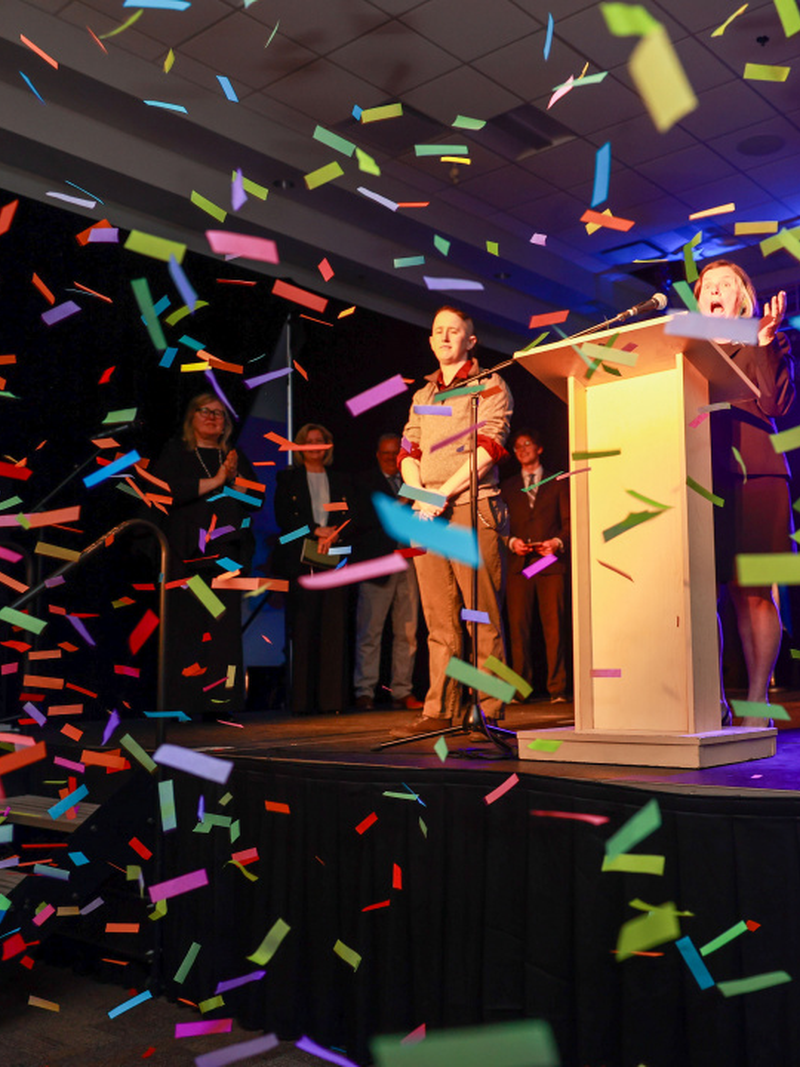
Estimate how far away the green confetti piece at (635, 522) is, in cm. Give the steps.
Edge pixels: (602, 540), (664, 509)
Actual size ≈ 18.1 cm
Size in pixels = √((664 − 602)² + (540 − 509)²) = 69 px
Focal length ≈ 950 px
Distance from the camera = focal length × actual size ÷ size in pixels = 950 × 18.1 ÷ 69 = 249.2 cm
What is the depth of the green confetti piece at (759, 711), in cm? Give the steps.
Edge pixels: (730, 708), (788, 712)
Actual size ≈ 18.4 cm
Size in pixels = √((788 − 730)² + (712 − 708)²) = 58 px
Distance from the camera = focal length × actual size ÷ size in pixels = 950 × 18.4 ÷ 58 = 301.4 cm
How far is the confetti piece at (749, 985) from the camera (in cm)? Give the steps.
Edge pixels: (720, 990), (790, 976)
Actual size ≈ 13.4 cm
Size in pixels = √((790 − 720)² + (990 − 976)²) = 71 px
Distance from the camera = focal length × actual size ÷ size in pixels = 950 × 13.4 ÷ 71 = 179.3 cm
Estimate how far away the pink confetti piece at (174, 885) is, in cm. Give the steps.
Edge pixels: (149, 895), (207, 875)
Actual size ≈ 19.2 cm
Size in pixels = √((207 − 149)² + (895 − 875)²) = 61 px
Distance from the camera = focal length × actual size ÷ size in pixels = 950 × 19.2 ÷ 61 = 299.0 cm
